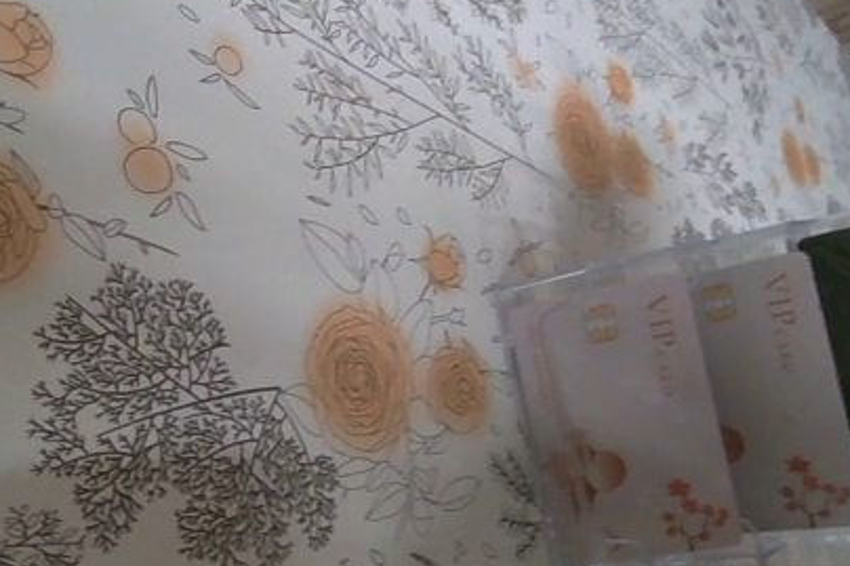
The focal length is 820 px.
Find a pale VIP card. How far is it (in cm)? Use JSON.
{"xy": [764, 329], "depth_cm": 25.4}
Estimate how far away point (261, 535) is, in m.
0.188
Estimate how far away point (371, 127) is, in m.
0.241
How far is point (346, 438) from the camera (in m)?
0.212
